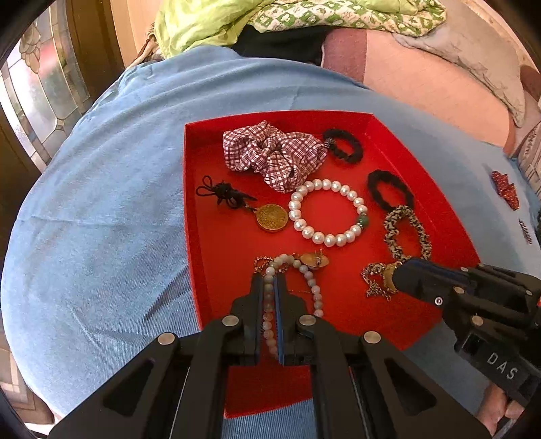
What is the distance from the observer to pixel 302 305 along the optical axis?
9.1cm

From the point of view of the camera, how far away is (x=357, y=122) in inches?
9.07

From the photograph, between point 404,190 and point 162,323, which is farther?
point 404,190

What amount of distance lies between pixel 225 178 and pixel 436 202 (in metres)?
0.22

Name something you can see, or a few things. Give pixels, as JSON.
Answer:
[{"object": "pale bead bracelet", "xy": [306, 274]}]

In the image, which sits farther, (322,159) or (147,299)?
(322,159)

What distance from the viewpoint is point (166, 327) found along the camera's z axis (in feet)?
0.38

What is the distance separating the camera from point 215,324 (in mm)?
76

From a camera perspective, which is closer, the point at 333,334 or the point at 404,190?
the point at 333,334

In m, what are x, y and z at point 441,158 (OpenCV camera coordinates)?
(0.291, -0.114, 0.248)

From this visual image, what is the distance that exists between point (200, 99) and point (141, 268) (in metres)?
0.25

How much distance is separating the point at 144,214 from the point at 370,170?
23.4cm

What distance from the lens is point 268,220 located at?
0.16 m

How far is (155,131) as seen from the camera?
0.22 meters

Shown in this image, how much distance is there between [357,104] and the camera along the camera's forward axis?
0.31m

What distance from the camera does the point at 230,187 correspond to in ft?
0.52

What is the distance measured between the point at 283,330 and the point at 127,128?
304 mm

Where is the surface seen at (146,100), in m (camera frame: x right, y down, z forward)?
(-0.203, -0.207, 0.254)
